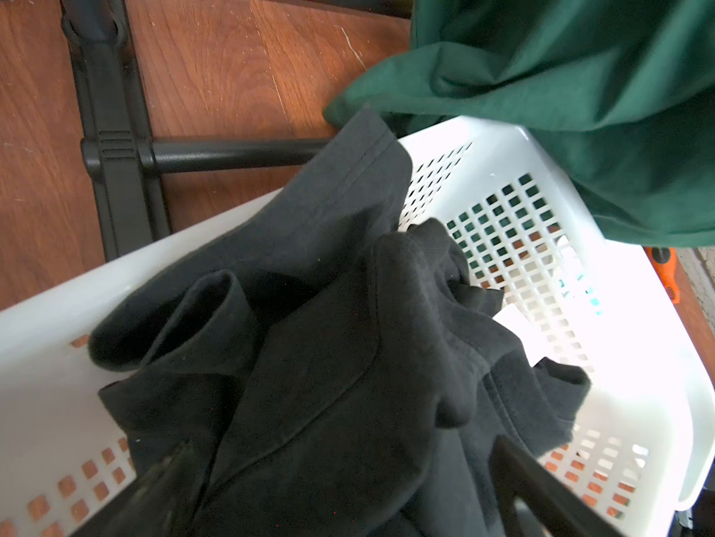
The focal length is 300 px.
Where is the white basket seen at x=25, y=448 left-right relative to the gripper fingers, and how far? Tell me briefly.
My estimate is 11.4 centimeters left.
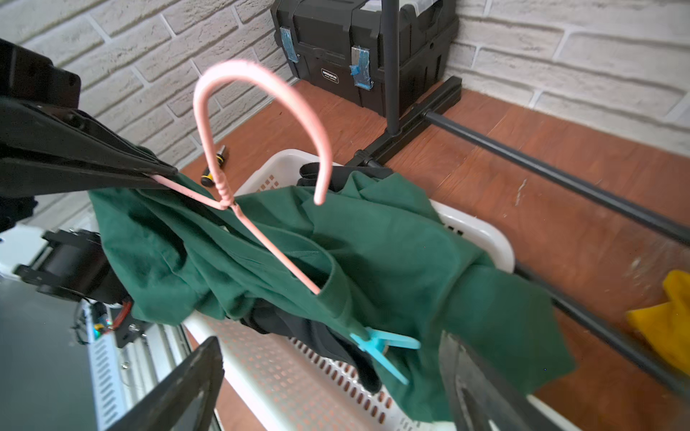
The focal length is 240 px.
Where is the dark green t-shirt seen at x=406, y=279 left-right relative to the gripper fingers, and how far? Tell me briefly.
My estimate is 7.0 centimeters right.
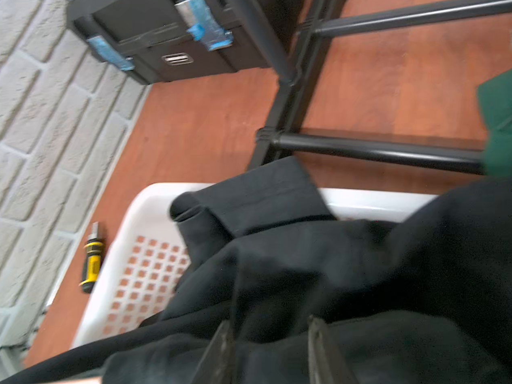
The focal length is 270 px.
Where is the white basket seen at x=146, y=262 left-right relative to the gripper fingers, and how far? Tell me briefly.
My estimate is 13.7 centimeters left.
